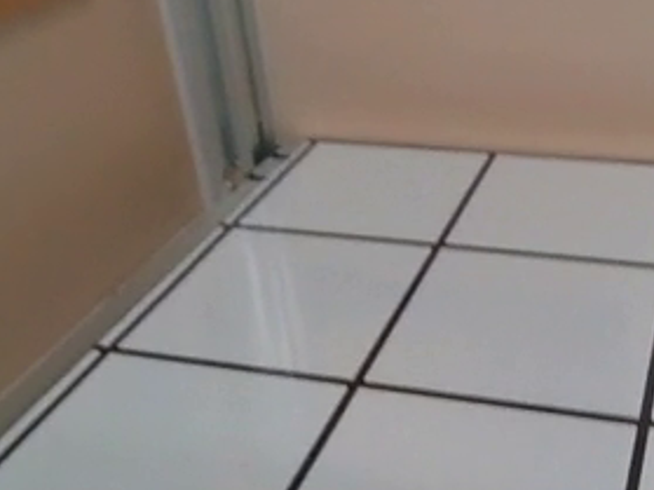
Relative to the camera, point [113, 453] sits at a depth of 12.1in.
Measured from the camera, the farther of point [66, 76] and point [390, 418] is point [66, 76].
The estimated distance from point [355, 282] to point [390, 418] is 3.6in.
